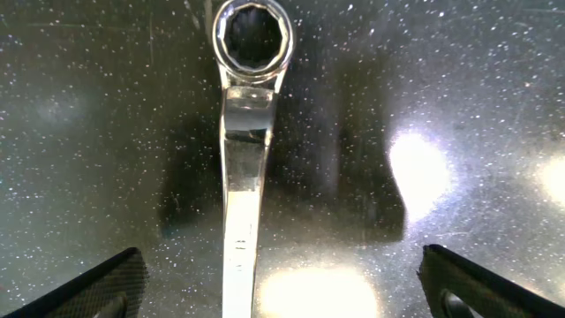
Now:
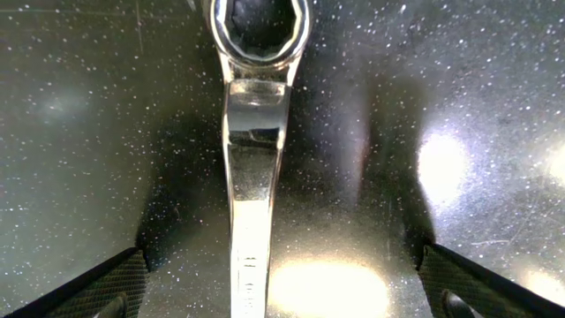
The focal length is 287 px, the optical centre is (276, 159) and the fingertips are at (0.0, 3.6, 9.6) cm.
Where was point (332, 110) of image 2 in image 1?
[313, 115]
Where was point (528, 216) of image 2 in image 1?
[483, 211]
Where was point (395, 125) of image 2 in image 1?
[367, 129]
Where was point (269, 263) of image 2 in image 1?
[258, 249]
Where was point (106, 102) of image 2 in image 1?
[119, 103]
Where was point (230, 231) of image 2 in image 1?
[223, 219]
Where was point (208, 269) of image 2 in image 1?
[203, 256]
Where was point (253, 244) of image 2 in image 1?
[244, 228]
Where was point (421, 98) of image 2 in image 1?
[389, 106]
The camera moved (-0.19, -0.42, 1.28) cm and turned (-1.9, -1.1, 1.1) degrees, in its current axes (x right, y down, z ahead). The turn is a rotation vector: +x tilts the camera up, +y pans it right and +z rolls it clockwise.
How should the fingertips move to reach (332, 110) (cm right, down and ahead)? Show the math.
Match in image 1: (313, 115)
Lens distortion: small
Corrected for the turn = (313, 115) rotated by (1.9, 1.1, -1.1) degrees = (318, 104)
Shift in x = 318 - 332 = -14 px
Pixels from centre = 318 - 276 = 42 px
Depth = (focal length * move right - pixels from centre * move ahead) / shift = (287 * (-0.19) - 42 * 1.28) / (-14) = (-54.53 - 53.76) / (-14) = -108.29 / (-14) = 7.7 cm
Right of the camera = (x - centre x) * depth / focal length = (332 - 276) * 7.7 / 287 = 1.5 cm
Down from the camera = (y - centre y) * depth / focal length = (110 - 159) * 7.7 / 287 = -1.3 cm
From the fingertips = (right, down, depth) - fingertips = (1.5, -1.3, 7.7) - (0.0, 3.6, 9.6) = (1.5, -4.9, -1.9) cm
Between the fingers? no
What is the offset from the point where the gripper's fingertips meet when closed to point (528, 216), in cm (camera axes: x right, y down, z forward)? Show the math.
Match in image 1: (483, 211)
Lens distortion: small
Corrected for the turn = (483, 211) rotated by (1.9, 1.1, -1.1) degrees = (491, 198)
Shift in x = 491 - 528 = -37 px
Pixels from centre = 491 - 276 = 215 px
Depth = (focal length * move right - pixels from centre * move ahead) / shift = (287 * (-0.19) - 215 * 1.28) / (-37) = (-54.53 - 275.2) / (-37) = -329.73 / (-37) = 8.9 cm
Right of the camera = (x - centre x) * depth / focal length = (528 - 276) * 8.9 / 287 = 7.8 cm
Down from the camera = (y - centre y) * depth / focal length = (216 - 159) * 8.9 / 287 = 1.8 cm
From the fingertips = (right, down, depth) - fingertips = (7.8, 1.8, 8.9) - (0.0, 3.6, 9.6) = (7.8, -1.8, -0.7) cm
Between the fingers? no
